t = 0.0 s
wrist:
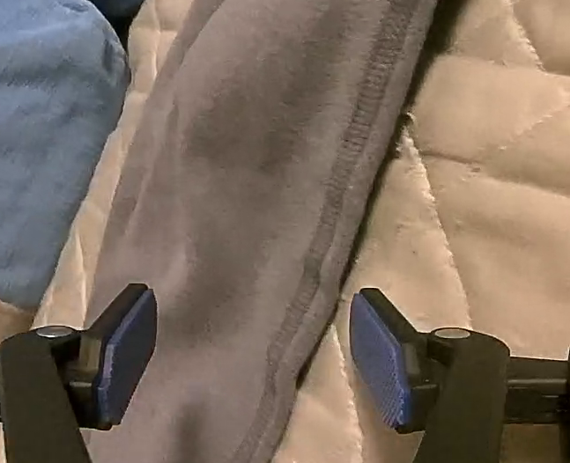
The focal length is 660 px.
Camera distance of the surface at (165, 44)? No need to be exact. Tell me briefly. Maybe 33 cm.
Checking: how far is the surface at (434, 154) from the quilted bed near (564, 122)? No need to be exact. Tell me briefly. Straight line: 4 cm.
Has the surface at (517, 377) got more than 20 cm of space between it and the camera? no
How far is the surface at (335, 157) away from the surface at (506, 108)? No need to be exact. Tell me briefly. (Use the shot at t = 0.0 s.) That's roughly 5 cm.
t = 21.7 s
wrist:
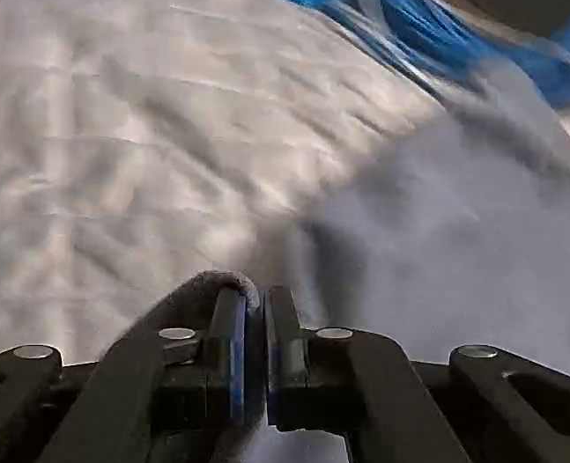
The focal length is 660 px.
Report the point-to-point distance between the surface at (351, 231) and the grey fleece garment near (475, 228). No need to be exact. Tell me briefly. That's roughly 8 cm.
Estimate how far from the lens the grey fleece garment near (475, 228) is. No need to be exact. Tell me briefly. Its depth is about 32 cm.
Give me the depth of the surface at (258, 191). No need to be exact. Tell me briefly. It's roughly 34 cm from the lens.
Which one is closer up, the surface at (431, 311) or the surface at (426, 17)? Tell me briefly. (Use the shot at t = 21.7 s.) The surface at (431, 311) is closer.
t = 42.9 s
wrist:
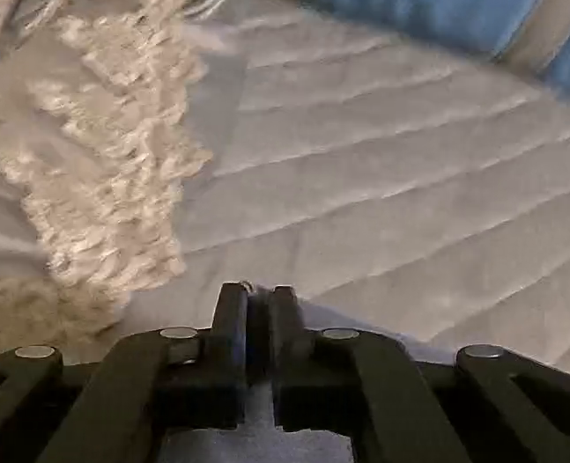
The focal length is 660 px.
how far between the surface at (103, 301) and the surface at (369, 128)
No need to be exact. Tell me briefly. Roughly 22 cm.
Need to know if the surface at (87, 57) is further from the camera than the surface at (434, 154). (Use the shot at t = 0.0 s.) yes
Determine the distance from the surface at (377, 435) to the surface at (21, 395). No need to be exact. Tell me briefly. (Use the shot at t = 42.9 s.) My estimate is 5 cm.
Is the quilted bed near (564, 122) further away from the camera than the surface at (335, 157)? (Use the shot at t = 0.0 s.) no
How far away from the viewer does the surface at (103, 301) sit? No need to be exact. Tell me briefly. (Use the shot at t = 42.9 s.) 27 cm, roughly.
